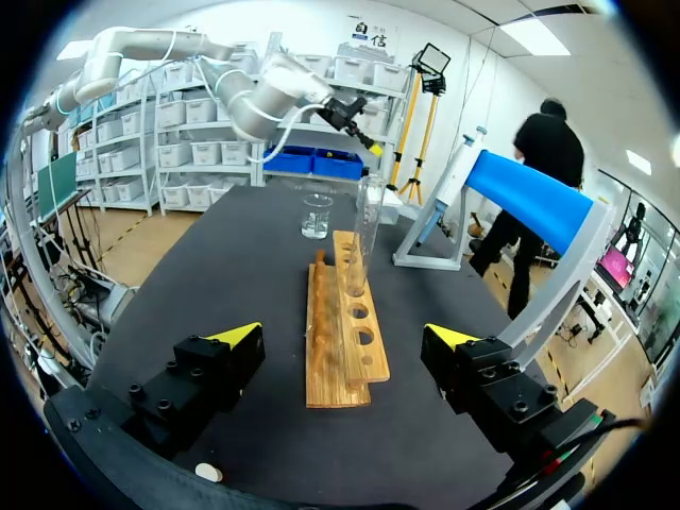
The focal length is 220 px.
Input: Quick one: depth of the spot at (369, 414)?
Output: 0.6 feet or so.
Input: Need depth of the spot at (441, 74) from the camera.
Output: 4.3 feet, roughly.
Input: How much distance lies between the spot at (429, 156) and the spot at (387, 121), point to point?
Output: I'd say 2.3 feet.
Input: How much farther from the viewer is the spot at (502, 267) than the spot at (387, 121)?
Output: About 1.0 feet.
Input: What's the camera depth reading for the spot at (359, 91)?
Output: Roughly 5.5 feet from the viewpoint.
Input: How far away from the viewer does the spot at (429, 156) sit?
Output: The camera is 7.5 feet from the spot at (429, 156).
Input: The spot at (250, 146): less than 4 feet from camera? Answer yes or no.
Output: No
